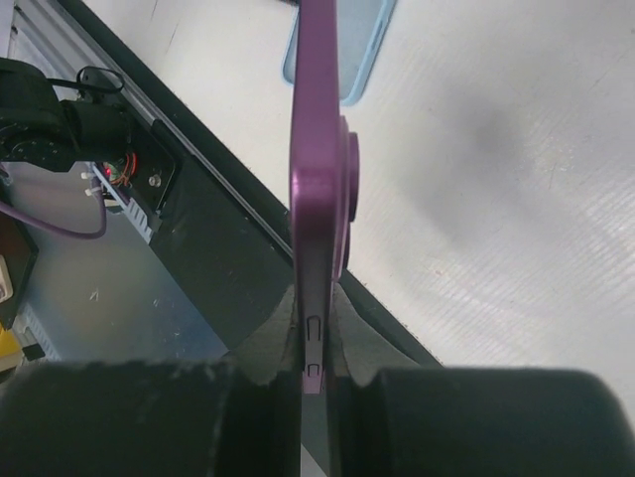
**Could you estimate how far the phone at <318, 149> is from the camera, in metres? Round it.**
0.06 m

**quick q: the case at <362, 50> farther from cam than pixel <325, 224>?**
yes

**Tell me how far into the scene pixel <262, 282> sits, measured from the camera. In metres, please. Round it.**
0.36 m

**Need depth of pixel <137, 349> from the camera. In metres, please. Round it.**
0.50 m

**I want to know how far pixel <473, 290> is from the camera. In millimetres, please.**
273 mm

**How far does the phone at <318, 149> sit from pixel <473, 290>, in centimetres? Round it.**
25 cm

